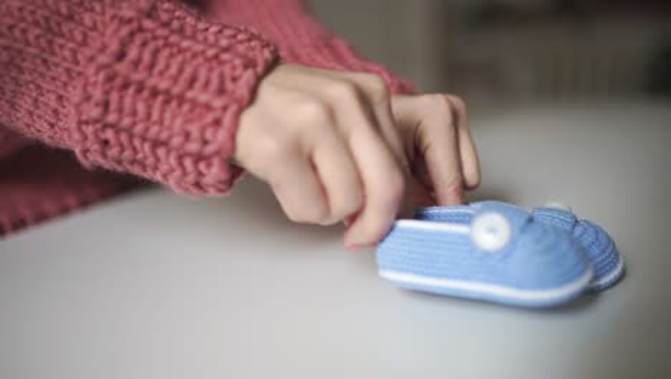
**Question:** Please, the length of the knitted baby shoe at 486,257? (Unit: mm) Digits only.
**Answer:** 93

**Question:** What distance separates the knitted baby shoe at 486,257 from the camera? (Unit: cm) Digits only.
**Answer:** 40.4

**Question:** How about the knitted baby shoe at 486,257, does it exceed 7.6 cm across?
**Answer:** no

